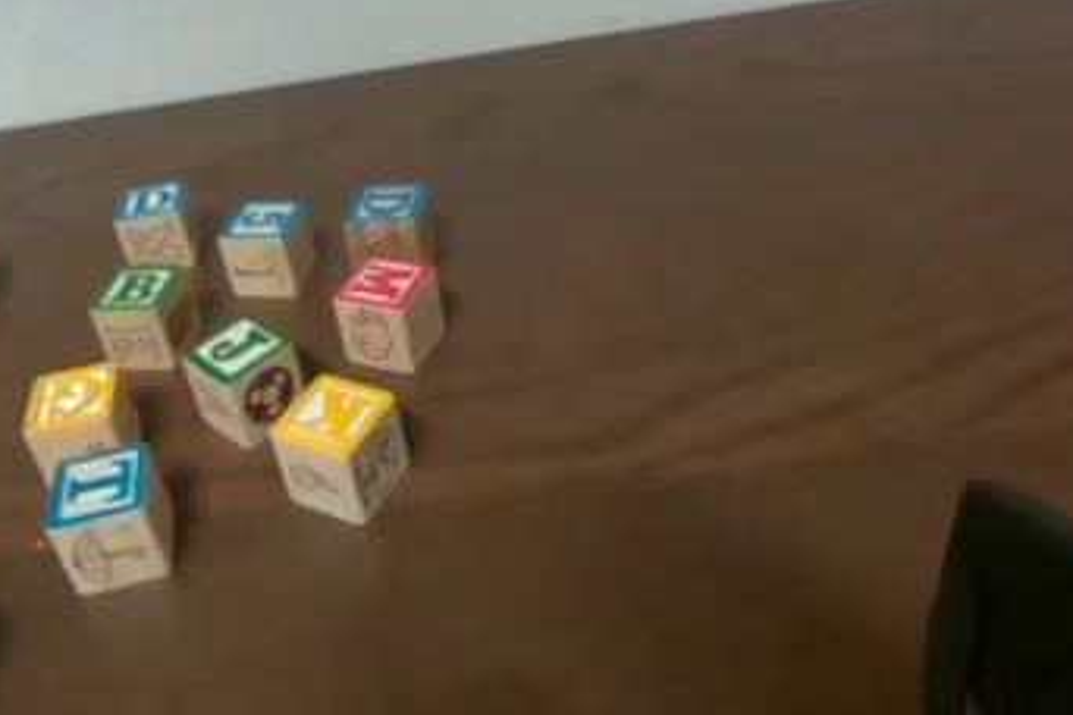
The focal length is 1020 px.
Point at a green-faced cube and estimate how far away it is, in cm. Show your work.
Position in the image: (243, 368)
Edges: (207, 422), (272, 330)
Span in pixels = sqrt((272 - 207)^2 + (422 - 330)^2) = 113 px
True span ≈ 4.1 cm
Depth = focal length * true span / span in pixels = 1020 * 4.1 / 113 = 37.0 cm
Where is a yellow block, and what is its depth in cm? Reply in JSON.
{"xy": [327, 421], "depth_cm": 31.6}
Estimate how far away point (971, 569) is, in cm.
9.0
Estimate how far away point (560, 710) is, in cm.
25.6
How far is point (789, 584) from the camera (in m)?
0.276
